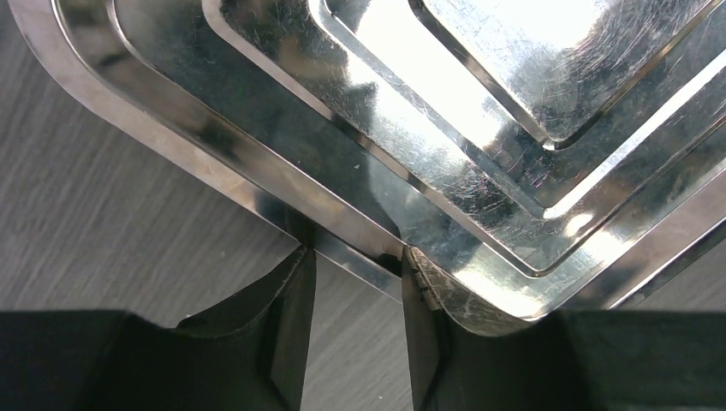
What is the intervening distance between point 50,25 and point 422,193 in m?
0.130

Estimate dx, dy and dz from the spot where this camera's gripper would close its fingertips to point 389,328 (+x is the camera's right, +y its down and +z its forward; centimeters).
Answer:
(1.5, 3.9, 2.7)

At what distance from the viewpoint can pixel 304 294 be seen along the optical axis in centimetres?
11.5

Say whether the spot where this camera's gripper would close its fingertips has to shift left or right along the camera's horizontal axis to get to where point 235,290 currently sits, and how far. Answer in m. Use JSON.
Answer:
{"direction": "left", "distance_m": 0.052}

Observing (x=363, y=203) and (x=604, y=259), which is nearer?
(x=363, y=203)

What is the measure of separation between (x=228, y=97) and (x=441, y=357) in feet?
0.339

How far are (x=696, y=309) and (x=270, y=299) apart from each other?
230 mm

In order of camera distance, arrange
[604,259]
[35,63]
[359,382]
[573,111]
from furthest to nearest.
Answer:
1. [359,382]
2. [604,259]
3. [573,111]
4. [35,63]

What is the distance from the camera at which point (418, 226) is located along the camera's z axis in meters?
0.151

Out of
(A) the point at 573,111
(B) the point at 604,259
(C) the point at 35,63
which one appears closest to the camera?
(C) the point at 35,63

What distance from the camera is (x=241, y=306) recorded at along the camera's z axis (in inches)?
3.27

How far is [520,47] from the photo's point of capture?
0.411ft

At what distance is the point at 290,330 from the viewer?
0.303ft

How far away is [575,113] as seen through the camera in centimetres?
13.8

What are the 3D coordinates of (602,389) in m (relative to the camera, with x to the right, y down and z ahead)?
(0.019, 0.015, 0.030)

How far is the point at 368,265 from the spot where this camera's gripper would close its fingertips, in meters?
0.007

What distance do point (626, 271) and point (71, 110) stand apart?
231 millimetres

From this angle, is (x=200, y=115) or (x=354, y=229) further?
(x=354, y=229)

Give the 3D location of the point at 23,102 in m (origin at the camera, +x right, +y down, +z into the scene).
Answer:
(-0.108, -0.034, 0.116)

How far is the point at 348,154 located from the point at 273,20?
4.9 centimetres

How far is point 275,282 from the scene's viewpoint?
10.0 centimetres

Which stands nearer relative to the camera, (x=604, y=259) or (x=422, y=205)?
(x=422, y=205)

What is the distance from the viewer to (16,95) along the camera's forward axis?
11.5 centimetres

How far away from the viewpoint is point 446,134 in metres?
0.136

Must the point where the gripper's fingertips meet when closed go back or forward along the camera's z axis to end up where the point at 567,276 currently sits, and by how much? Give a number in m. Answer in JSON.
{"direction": "forward", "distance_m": 0.020}

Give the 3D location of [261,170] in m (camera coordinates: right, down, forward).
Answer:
(-0.036, -0.013, 0.133)

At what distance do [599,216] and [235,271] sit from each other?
0.157m
